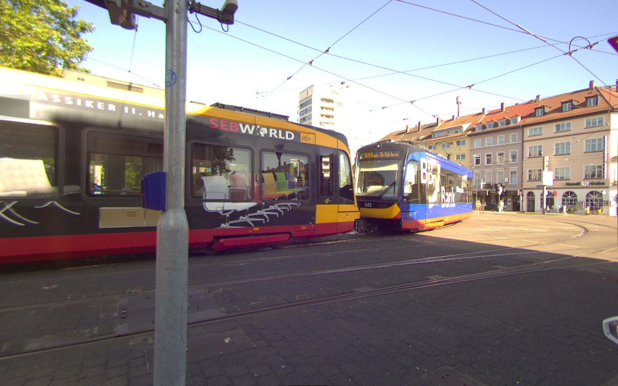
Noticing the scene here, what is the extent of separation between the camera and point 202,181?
6922mm

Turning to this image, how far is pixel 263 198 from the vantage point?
25.6ft

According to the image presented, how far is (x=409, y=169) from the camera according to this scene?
11.7m

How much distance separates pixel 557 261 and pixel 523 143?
57.7m

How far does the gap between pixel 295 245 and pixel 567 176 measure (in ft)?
187

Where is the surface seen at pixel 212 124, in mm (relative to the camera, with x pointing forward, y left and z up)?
(7018, 2193, 1506)

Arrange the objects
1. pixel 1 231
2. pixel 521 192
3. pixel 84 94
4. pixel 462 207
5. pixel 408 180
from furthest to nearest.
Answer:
pixel 521 192 → pixel 462 207 → pixel 408 180 → pixel 84 94 → pixel 1 231

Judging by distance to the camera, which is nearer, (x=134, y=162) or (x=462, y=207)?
(x=134, y=162)

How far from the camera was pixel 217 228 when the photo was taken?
7133 millimetres

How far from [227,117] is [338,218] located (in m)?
4.24

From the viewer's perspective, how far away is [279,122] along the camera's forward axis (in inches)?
318

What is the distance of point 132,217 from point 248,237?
2.48 meters

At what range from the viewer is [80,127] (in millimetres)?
5587

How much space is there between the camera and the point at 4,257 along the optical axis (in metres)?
5.01

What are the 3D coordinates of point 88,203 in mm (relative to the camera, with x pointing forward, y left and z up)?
(5616, 3958, -135)

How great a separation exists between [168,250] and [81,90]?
3.74 metres

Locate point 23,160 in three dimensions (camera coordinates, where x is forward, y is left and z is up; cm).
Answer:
(512, 466, 53)

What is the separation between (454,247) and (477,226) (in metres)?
7.52

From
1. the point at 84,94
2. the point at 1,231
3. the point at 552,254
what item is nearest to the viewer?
the point at 1,231

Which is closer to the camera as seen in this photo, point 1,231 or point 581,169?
point 1,231

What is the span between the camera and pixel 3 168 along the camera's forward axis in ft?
16.3

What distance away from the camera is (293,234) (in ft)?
27.4

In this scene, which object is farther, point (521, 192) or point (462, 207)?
point (521, 192)
